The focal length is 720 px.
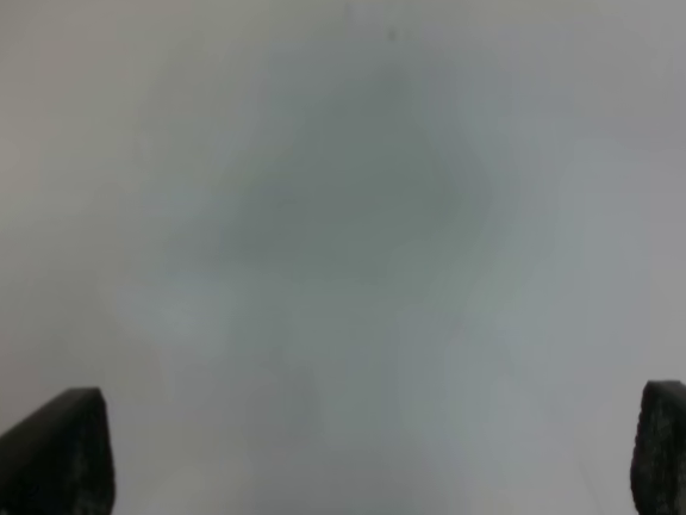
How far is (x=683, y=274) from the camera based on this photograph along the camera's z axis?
356 millimetres

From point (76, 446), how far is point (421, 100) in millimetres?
319

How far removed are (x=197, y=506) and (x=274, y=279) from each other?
4.21 inches

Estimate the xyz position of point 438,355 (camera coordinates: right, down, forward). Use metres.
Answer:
(0.044, 0.046, 0.336)

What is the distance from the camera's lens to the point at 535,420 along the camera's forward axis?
0.323 meters

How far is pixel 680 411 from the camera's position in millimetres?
105

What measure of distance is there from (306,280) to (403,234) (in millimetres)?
55

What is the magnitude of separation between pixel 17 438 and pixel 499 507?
0.828ft

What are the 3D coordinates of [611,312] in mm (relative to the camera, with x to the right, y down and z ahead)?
(128, 26, 348)

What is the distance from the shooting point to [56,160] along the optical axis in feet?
1.230

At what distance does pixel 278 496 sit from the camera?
1.020ft

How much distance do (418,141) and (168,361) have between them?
0.563 feet

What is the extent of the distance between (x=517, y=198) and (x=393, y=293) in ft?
0.280

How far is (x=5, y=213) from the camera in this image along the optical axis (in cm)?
36.4

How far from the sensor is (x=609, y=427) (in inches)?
12.66

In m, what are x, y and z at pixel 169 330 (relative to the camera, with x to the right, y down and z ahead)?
(-0.080, 0.034, 0.337)

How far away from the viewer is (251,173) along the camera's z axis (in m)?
0.376

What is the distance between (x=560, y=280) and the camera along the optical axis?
355 millimetres
